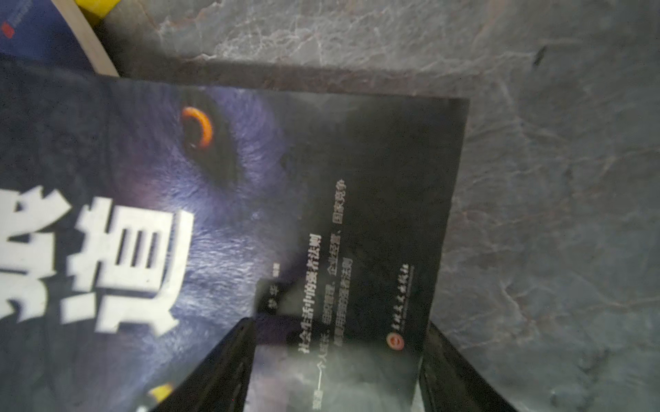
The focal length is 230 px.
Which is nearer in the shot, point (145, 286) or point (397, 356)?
point (397, 356)

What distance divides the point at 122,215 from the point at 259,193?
68 mm

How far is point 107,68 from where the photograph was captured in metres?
0.128

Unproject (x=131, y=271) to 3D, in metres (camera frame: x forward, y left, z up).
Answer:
(0.109, 0.095, -0.032)

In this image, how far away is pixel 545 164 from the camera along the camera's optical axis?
0.248 ft

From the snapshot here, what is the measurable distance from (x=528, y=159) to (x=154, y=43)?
0.597ft

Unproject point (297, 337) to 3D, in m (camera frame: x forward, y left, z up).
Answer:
(0.097, 0.015, -0.055)

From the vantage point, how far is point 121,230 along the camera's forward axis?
0.107m

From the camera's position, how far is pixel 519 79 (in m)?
0.075

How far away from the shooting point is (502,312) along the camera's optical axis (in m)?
0.085

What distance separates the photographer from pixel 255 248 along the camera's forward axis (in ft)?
0.322

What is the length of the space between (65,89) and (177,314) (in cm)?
11.0

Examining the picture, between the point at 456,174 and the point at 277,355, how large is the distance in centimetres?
10.0

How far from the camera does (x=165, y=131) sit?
0.099 m

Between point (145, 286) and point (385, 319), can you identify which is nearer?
point (385, 319)

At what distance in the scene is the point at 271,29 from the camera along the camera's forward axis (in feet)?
0.334

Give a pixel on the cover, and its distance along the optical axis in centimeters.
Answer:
[250, 179], 9.6 centimeters
